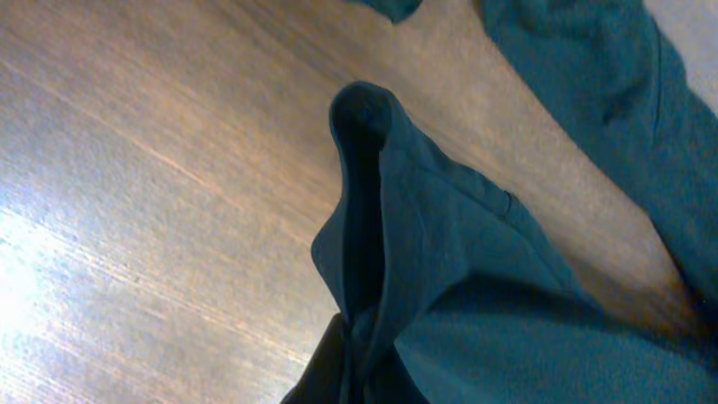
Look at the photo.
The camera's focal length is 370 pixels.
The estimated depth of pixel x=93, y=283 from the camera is 221 millimeters.
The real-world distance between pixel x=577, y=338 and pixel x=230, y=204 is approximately 291 millimeters.
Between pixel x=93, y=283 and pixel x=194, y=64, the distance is 150 millimeters.
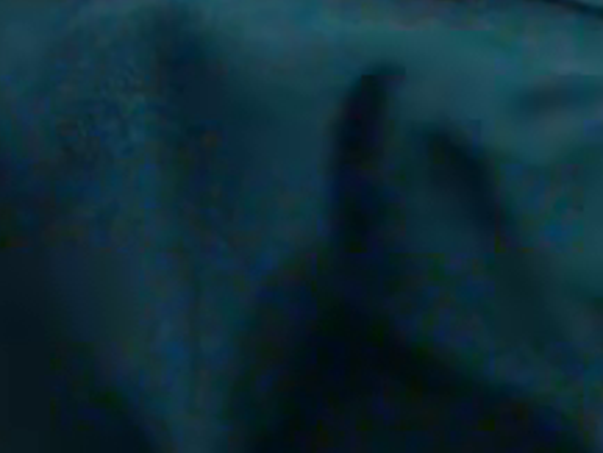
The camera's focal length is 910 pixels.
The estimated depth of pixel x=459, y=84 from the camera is 114 millimeters.
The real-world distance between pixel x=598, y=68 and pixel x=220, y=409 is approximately 66 millimeters.
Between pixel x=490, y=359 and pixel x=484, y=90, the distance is 41 millimeters.
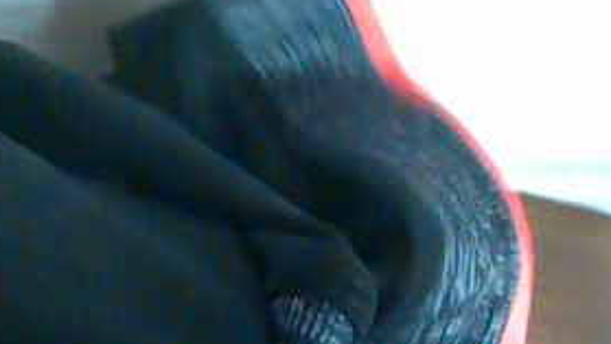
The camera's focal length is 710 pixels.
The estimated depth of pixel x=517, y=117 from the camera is 356 millimeters.
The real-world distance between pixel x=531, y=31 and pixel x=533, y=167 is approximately 127 millimeters.
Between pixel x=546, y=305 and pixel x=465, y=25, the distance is 189 millimeters.
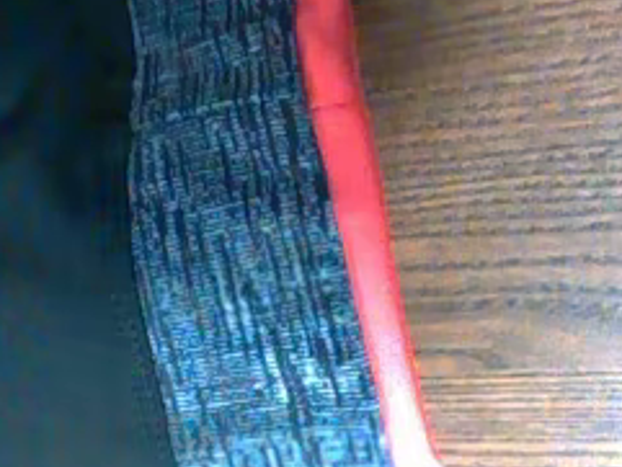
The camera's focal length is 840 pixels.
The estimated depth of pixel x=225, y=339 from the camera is 139 millimeters.
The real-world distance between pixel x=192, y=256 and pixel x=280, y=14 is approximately 42 millimeters.
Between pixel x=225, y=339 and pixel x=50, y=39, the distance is 72 millimeters.
